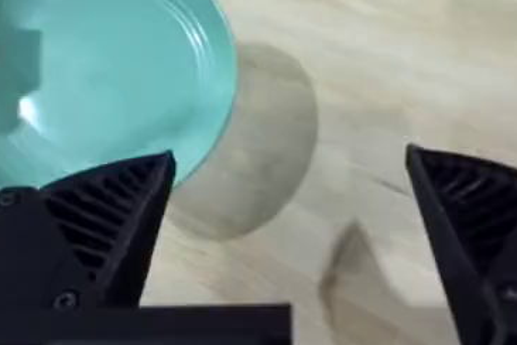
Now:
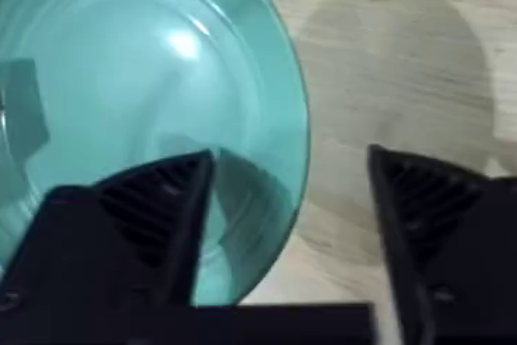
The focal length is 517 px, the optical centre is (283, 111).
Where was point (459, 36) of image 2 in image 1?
[331, 113]
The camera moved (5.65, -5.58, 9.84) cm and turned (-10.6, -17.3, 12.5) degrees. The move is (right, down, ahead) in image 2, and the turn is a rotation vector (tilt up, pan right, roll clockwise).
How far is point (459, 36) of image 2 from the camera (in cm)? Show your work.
In image 1: (331, 113)
Lens distortion: small
Without the rotation = (331, 113) rotated by (10.6, 17.3, -12.5) degrees = (488, -17)
Disparity in y = -17 - 36 = -53 px
Pixels from centre = -17 - 111 = -128 px
Depth = (focal length × move down - pixels from centre × move ahead) / disparity = (517 × (-5.58) - (-128) × 9.84) / (-53) = (-2884.86 - (-1259.52)) / (-53) = -1625.34 / (-53) = 30.7 cm
